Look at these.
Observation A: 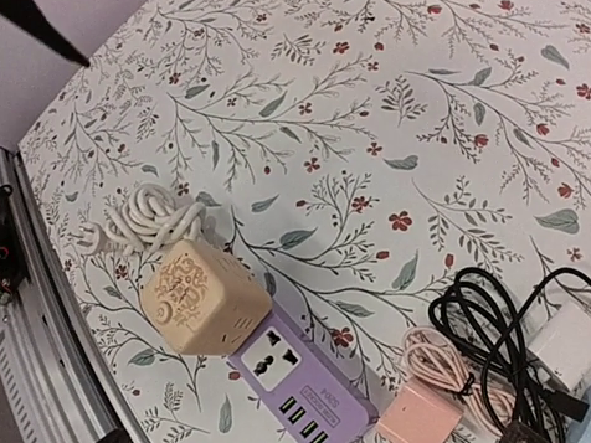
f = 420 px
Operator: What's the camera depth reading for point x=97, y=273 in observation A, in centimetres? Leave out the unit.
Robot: 41.0
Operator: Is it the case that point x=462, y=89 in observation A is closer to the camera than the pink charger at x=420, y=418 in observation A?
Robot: no
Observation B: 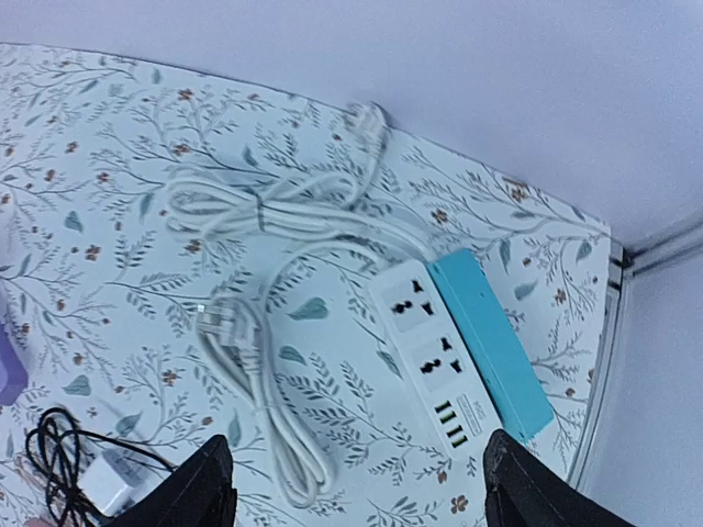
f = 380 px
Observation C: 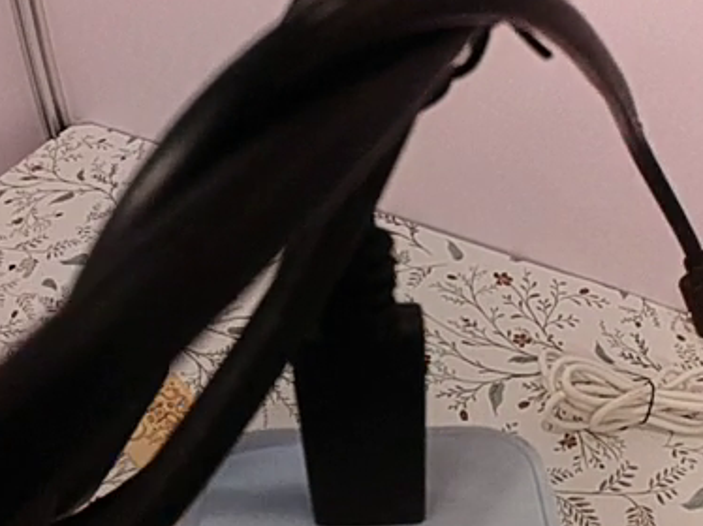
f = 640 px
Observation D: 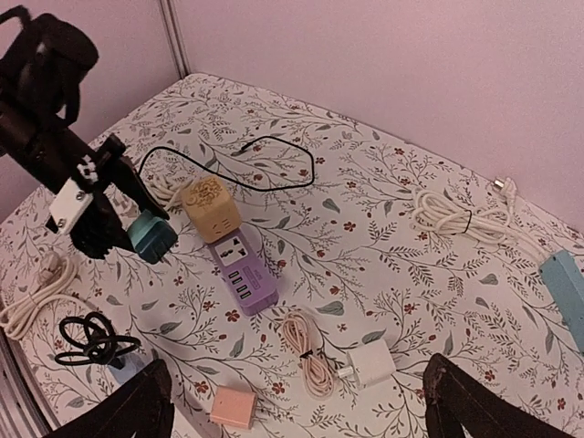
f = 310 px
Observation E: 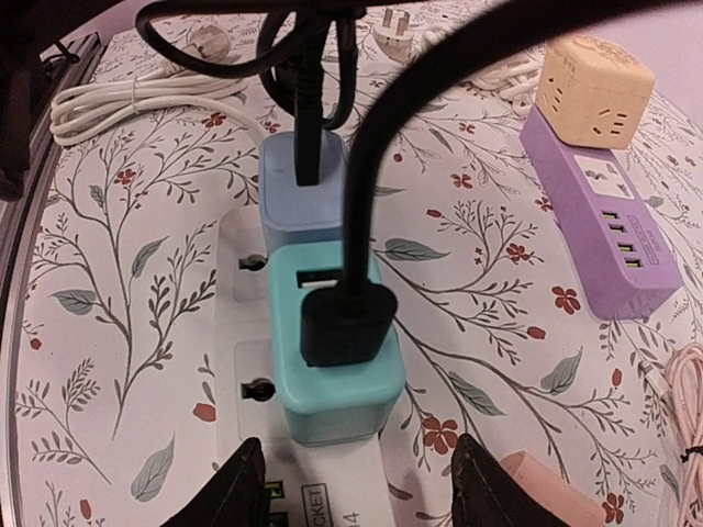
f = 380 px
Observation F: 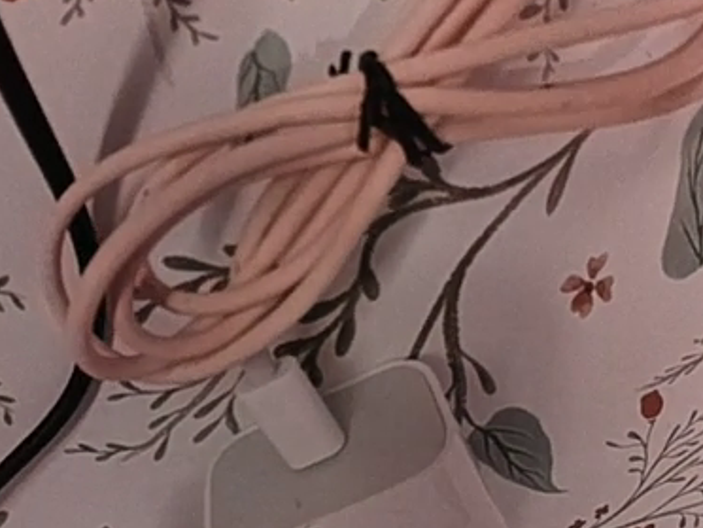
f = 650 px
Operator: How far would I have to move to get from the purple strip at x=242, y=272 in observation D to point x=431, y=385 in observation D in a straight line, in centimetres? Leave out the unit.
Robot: 30.0
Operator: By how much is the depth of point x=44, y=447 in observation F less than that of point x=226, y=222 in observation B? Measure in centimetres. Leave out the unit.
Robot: 18.3
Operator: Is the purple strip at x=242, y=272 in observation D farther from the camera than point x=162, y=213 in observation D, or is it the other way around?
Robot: purple strip at x=242, y=272 in observation D
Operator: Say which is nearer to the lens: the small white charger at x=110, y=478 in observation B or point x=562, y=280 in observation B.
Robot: small white charger at x=110, y=478 in observation B
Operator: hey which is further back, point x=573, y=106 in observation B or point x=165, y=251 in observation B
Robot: point x=165, y=251 in observation B
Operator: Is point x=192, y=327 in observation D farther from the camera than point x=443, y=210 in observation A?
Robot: yes
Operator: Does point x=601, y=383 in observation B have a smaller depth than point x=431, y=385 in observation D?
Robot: no
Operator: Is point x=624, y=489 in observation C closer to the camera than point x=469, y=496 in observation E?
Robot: no
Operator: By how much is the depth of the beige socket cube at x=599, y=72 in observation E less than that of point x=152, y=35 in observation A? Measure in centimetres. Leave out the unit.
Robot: 39.2
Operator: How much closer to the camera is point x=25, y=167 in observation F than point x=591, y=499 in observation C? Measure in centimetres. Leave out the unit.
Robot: 34.3
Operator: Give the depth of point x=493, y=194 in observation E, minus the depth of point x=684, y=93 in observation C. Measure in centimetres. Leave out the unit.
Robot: -23.0
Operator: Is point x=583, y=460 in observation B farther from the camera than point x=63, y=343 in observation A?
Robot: no
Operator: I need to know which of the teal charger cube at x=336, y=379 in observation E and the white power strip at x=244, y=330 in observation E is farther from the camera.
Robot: white power strip
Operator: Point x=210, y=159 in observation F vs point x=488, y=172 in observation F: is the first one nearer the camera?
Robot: yes
